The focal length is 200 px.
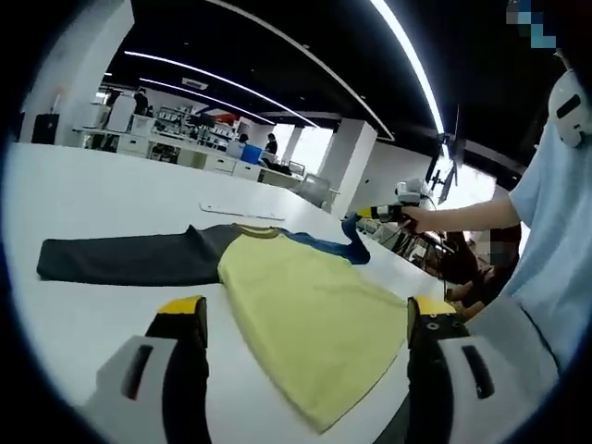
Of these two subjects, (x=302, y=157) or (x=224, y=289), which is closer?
(x=224, y=289)

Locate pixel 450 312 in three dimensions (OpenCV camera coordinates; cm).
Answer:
(7.8, 5.1, 7.3)

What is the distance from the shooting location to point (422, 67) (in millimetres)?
1416

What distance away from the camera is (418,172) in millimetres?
4323

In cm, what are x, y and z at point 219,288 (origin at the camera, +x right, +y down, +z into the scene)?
(-12.1, 10.1, 24.2)

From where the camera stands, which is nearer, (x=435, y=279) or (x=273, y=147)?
(x=435, y=279)

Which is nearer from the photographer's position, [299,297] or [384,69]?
[299,297]

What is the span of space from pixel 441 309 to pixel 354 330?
0.210 m

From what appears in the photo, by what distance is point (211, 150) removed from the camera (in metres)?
2.479

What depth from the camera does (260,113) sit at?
5.840 meters

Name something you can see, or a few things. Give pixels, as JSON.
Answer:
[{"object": "white table", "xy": [83, 194]}, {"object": "light blue shirt", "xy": [546, 231]}]

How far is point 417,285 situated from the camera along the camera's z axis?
1.695 ft

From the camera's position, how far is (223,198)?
63.2 cm

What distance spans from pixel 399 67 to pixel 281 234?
2.957 meters

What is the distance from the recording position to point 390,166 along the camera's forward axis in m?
4.825

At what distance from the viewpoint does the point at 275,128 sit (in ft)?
19.654

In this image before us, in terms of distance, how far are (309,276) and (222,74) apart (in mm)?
5238

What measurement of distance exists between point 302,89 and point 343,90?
106.8 centimetres
